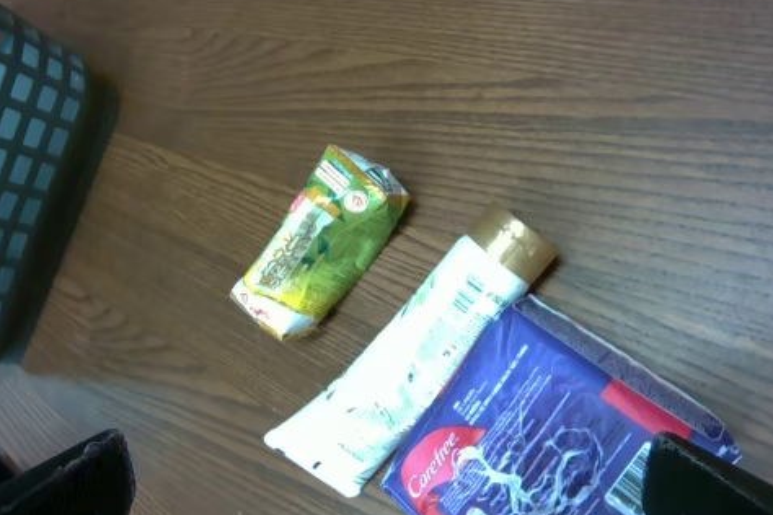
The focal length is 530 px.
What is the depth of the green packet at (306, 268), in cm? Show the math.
Actual span: about 13.1 cm
Endpoints: (266, 328), (377, 164)
Span in pixels = sqrt((377 - 266)^2 + (328 - 164)^2) = 198 px
Distance from the camera = focal length * actual span / span in pixels = 530 * 13.1 / 198 = 35.1 cm
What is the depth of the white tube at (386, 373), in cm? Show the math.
Actual span: about 20.3 cm
Endpoints: (306, 470), (515, 219)
Span in pixels = sqrt((515 - 306)^2 + (470 - 219)^2) = 327 px
Distance from the camera = focal length * actual span / span in pixels = 530 * 20.3 / 327 = 32.9 cm
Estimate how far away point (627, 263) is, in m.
0.30
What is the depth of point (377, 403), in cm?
31.7
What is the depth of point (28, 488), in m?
0.07
